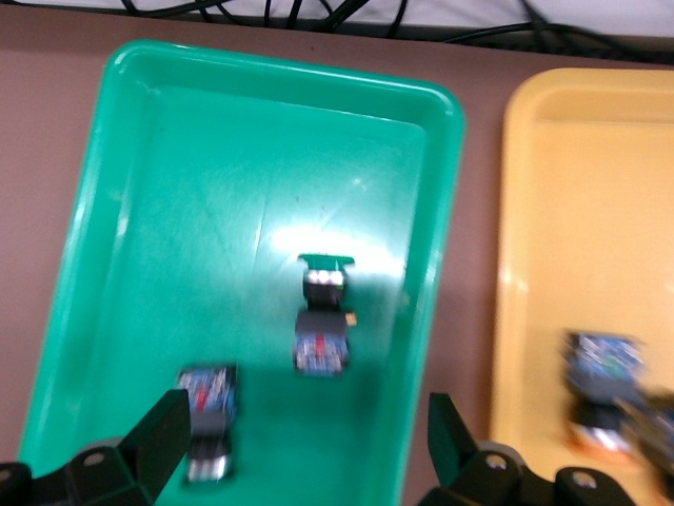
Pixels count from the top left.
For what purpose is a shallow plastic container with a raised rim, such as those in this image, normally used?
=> It is normally used for holding, carrying or sorting items.
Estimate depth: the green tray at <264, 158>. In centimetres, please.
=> roughly 29.6 cm
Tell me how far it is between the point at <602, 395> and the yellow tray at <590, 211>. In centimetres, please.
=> roughly 12.3 cm
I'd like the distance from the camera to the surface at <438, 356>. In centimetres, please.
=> roughly 28.3 cm
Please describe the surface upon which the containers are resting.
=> They are resting on a flat, brownish-pink surface.
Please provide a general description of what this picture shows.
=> The picture shows a green tray and a yellow tray holding small objects with dark and blue patterned parts, with black gripper fingers visible at the lower edge and dark cables along the top.
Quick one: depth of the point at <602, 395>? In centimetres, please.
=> roughly 25.2 cm
